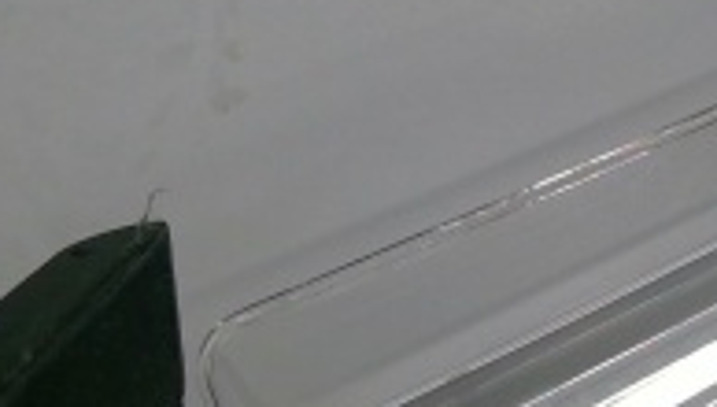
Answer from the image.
How far off is the spot at (641, 201) from whoever took this picture? Report lengths in mm. A rough figure will do. 246 mm
What's the range from the camera to the spot at (68, 46)? Report lengths in mm. A rough figure will do. 308 mm
I want to know how far the spot at (293, 153) is from the camera. Report lengths in mm. A rough figure will do. 270 mm
At what distance from the camera does the spot at (97, 46) appear? Report lengths in mm. A rough figure will do. 306 mm
